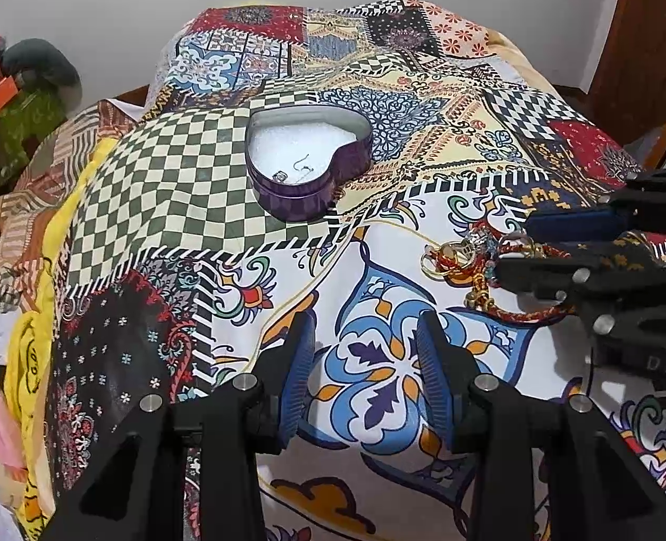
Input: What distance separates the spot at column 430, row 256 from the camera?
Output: 15.8 cm.
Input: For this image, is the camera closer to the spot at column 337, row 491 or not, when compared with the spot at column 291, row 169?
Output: Yes.
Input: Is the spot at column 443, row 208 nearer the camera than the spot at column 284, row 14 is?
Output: Yes.
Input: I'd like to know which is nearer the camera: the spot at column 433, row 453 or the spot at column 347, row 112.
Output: The spot at column 433, row 453.
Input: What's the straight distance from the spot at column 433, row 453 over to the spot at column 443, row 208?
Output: 13.3 cm.
